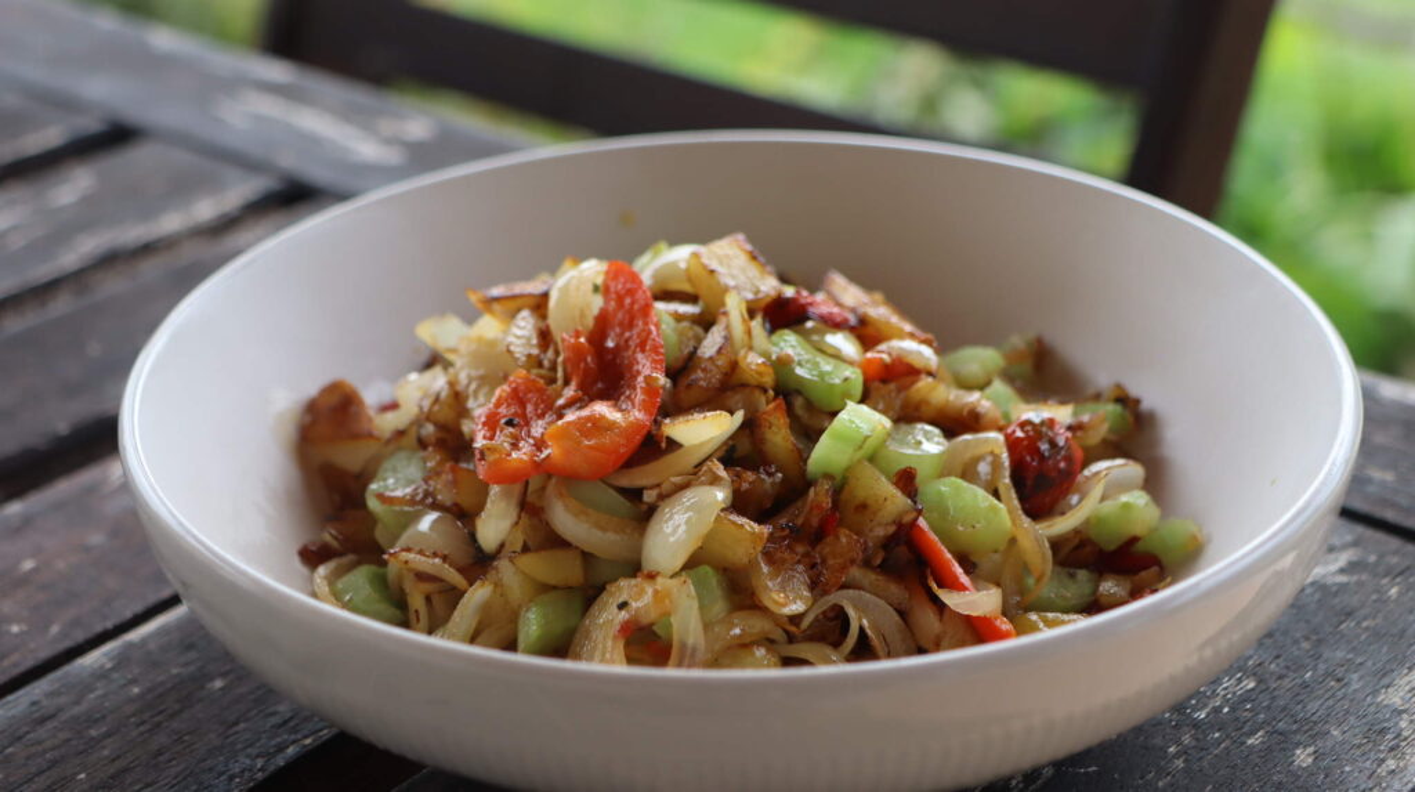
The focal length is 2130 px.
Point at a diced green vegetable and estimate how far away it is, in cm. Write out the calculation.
Position in the image: (965, 516)
Edge pixels: (920, 487), (1005, 545)
Size in pixels = √((1005 - 920)² + (545 - 487)²) = 103 px
Physical size ≈ 1.7 cm
Distance = focal length · physical size / size in pixels = 2130 · 1.7 / 103 = 35.2 cm
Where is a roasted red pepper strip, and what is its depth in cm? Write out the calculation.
Position in the image: (586, 398)
Edge pixels: (505, 483), (654, 313)
Size in pixels = √((654 - 505)² + (483 - 313)²) = 226 px
Physical size ≈ 3.7 cm
Distance = focal length · physical size / size in pixels = 2130 · 3.7 / 226 = 34.9 cm
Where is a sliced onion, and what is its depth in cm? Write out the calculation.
Position in the image: (672, 462)
Edge pixels: (614, 485), (741, 425)
Size in pixels = √((741 - 614)² + (485 - 425)²) = 140 px
Physical size ≈ 2.2 cm
Distance = focal length · physical size / size in pixels = 2130 · 2.2 / 140 = 33.5 cm
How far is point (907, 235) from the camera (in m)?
0.441
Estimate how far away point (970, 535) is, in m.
0.342
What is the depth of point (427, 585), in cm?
34.4
